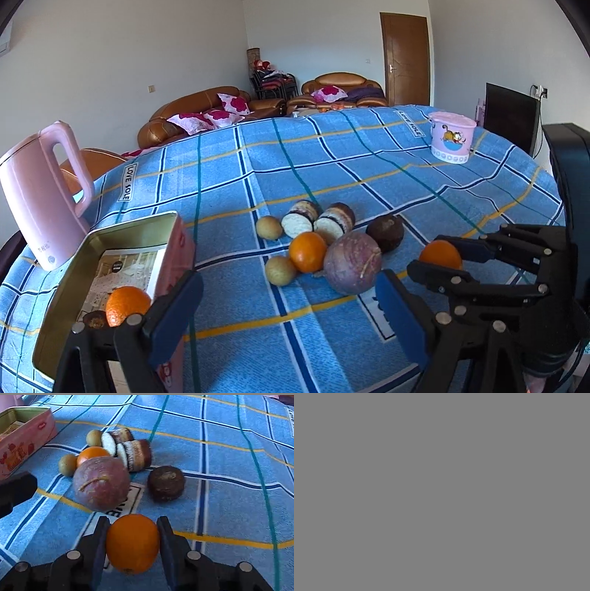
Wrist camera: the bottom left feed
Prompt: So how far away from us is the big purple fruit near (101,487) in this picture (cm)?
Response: 13.0 centimeters

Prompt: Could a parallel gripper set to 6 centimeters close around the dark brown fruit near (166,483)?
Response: yes

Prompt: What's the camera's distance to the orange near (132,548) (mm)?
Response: 93 millimeters

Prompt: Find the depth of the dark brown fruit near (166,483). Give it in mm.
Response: 156 millimeters

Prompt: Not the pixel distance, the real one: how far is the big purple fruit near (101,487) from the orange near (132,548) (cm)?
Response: 5.4 centimeters

